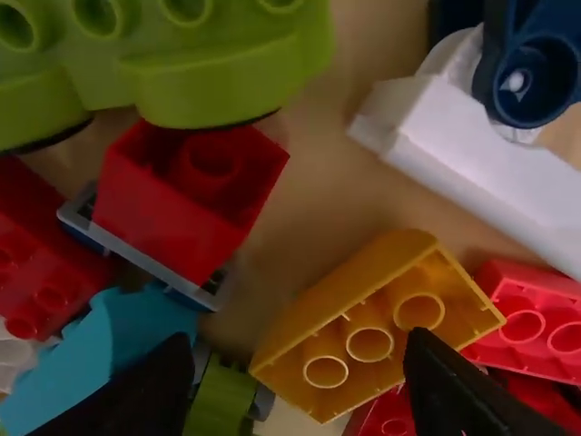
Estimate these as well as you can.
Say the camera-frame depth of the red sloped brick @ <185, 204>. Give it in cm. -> About 7.4 cm from the camera.
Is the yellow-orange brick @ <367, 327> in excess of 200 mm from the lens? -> nope
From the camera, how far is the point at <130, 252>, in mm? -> Around 91 mm.
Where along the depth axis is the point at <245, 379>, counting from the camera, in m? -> 0.120 m or so.
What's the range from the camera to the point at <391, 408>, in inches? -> Maybe 5.0 in.
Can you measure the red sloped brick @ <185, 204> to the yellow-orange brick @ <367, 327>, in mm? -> Looks like 55 mm.
